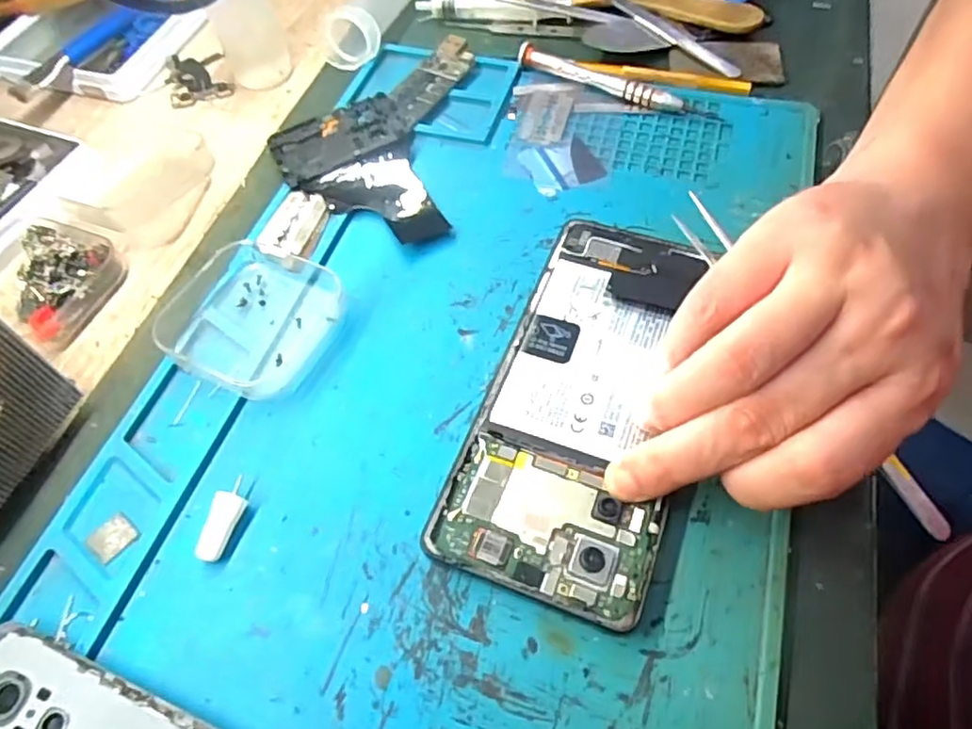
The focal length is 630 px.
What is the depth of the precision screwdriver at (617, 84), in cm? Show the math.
Opposite edges: (519, 49), (716, 118)
True span parallel to the image plane ≈ 11.0 cm
Apparent span = √((716 - 519)² + (118 - 49)²) = 209 px
Depth = focal length · true span / apparent span = 630 · 11.0 / 209 = 33.2 cm
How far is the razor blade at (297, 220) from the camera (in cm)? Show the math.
Opposite edges: (314, 194), (287, 252)
True span parallel to the image plane ≈ 3.1 cm
Apparent span = √((314 - 287)² + (252 - 194)²) = 64 px
Depth = focal length · true span / apparent span = 630 · 3.1 / 64 = 30.5 cm
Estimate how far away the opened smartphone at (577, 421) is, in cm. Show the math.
Opposite edges: (667, 242), (523, 595)
True span parallel to the image plane ≈ 14.5 cm
Apparent span = √((667 - 523)² + (595 - 242)²) = 381 px
Depth = focal length · true span / apparent span = 630 · 14.5 / 381 = 24.0 cm
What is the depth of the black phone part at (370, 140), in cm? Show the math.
Opposite edges: (447, 36), (446, 235)
True span parallel to the image plane ≈ 10.4 cm
Apparent span = √((447 - 446)² + (235 - 36)²) = 199 px
Depth = focal length · true span / apparent span = 630 · 10.4 / 199 = 32.9 cm
